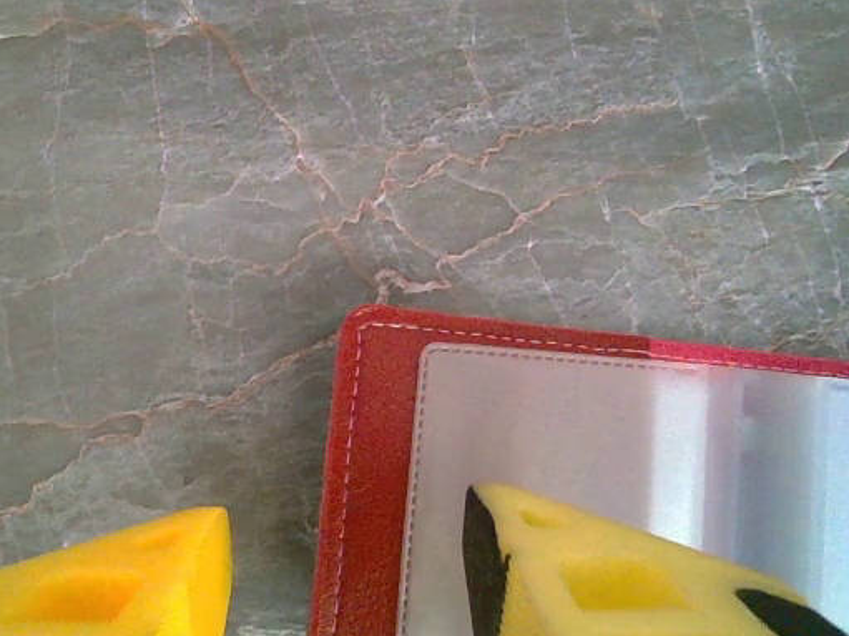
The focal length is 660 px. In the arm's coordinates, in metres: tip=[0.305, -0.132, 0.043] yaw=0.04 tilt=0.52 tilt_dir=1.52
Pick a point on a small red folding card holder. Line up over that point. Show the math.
Small red folding card holder: at (638, 430)
Where the gripper would land: (340, 478)
Error right in the image ≈ 0.055 m
Error up in the image ≈ 0.008 m
Image right, in the arm's axes = (cos(yaw), sin(yaw)) = (cos(0.04), sin(0.04)) = (0.999, 0.040)
Image up, in the arm's axes = (-sin(yaw), cos(yaw)) = (-0.040, 0.999)
Move = error right * image right + error up * image up = 0.055 * (0.999, 0.040) + 0.008 * (-0.040, 0.999) = (0.055, 0.010) m
Target = tip + move = (0.305, -0.132) + (0.055, 0.010) = (0.360, -0.122) m
Length of the move = sqrt(0.055^2 + 0.010^2) = 0.056 m
Already lined up (within 0.02 m)? 0.056 >= 0.02, so no
